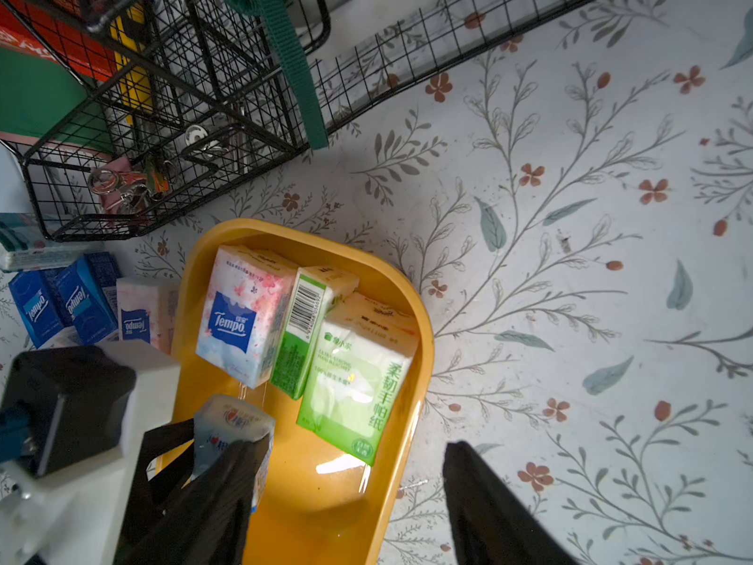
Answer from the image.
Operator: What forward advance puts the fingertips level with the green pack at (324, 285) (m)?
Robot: 0.106 meters ahead.
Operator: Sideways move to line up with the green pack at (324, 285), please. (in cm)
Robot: Something like 1.9 centimeters left.
